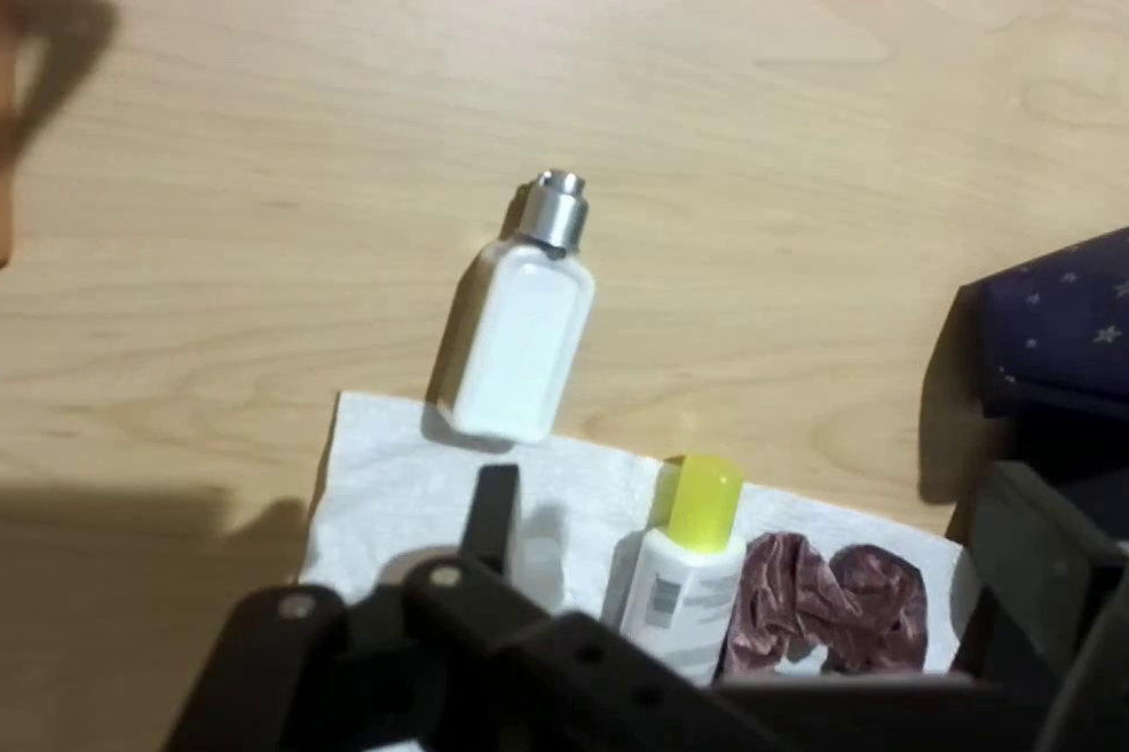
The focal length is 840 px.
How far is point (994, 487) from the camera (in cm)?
15.4
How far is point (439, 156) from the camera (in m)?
0.241
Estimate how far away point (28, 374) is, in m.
0.221
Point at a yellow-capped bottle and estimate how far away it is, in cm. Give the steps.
Location: (688, 572)
Edges: (639, 550), (738, 578)
Span in pixels = √((738 - 639)² + (578 - 550)²) = 103 px
Physical span ≈ 3.6 cm
Depth = focal length × physical span / span in pixels = 840 × 3.6 / 103 = 29.4 cm
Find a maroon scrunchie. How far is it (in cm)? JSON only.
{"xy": [831, 600], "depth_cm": 31.1}
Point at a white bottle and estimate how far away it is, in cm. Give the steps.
Location: (528, 332)
Edges: (481, 439), (562, 172)
Span in pixels = √((562 - 481)² + (439 - 172)²) = 279 px
Physical span ≈ 8.2 cm
Depth = focal length × physical span / span in pixels = 840 × 8.2 / 279 = 24.7 cm
